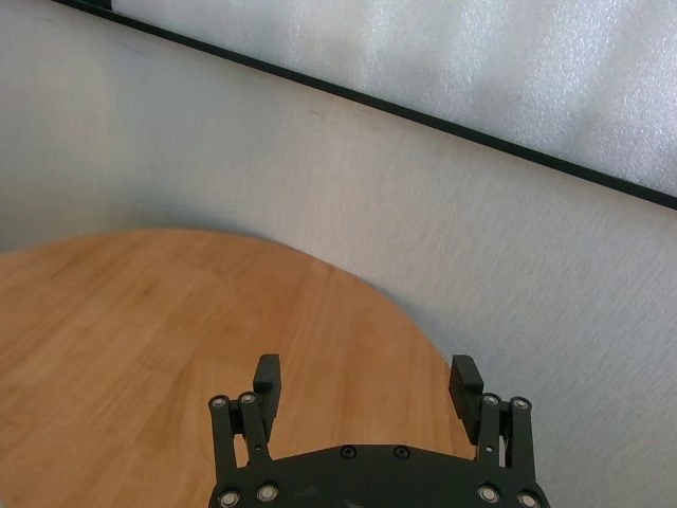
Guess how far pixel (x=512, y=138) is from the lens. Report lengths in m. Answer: 0.436 meters.
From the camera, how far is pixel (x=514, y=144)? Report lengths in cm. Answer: 43.0 centimeters.
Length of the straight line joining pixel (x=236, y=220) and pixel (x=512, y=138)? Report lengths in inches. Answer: 16.5 inches.
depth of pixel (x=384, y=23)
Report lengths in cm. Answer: 44.1 centimeters.
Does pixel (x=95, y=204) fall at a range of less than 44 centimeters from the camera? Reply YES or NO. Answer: NO.
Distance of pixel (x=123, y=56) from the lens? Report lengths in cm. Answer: 62.1 centimeters.
